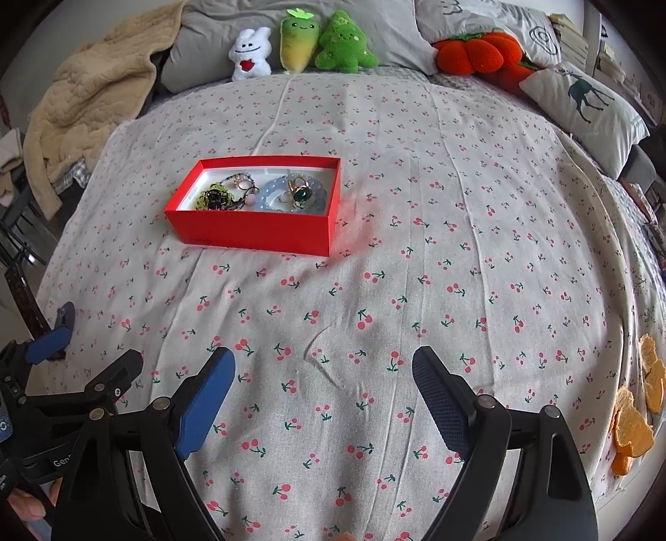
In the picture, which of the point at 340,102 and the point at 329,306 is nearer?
the point at 329,306

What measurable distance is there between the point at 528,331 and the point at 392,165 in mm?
265

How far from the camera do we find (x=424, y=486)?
13.2 cm

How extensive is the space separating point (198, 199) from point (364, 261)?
0.20m

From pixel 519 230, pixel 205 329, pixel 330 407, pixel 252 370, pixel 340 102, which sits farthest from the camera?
pixel 340 102

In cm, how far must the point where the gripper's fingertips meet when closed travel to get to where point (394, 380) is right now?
8.1

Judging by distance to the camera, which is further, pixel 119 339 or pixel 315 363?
pixel 119 339

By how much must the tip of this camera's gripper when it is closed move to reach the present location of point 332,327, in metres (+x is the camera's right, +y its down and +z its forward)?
(0.005, 0.003, 0.087)

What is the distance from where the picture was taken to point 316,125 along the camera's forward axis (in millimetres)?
377

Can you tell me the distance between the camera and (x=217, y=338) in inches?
8.49

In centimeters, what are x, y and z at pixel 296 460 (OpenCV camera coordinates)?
(-2.1, 13.2, 15.4)

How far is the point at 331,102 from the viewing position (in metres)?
0.39

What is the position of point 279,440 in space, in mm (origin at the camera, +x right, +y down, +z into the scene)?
(-34, 117, 161)

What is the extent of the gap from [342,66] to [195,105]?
1.276 ft

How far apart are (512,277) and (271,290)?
0.830 feet

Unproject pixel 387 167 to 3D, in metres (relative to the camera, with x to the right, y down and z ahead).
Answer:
(0.083, -0.153, 0.314)

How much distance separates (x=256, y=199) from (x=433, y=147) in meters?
0.29

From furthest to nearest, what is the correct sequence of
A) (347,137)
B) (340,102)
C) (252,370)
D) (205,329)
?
1. (340,102)
2. (347,137)
3. (205,329)
4. (252,370)

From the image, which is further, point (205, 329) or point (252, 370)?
point (205, 329)

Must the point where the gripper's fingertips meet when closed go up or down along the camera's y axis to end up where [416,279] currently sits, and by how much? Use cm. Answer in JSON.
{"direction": "up", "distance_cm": 3.8}

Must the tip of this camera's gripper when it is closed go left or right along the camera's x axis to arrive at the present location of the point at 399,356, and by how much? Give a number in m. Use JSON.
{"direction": "right", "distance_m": 0.058}

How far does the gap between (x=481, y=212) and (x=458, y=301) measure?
0.452 feet

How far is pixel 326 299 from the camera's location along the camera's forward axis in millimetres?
232

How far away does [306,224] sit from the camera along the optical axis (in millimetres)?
221

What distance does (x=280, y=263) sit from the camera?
0.825 ft

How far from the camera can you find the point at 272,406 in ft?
0.57

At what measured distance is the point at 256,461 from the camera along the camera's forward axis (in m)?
0.15
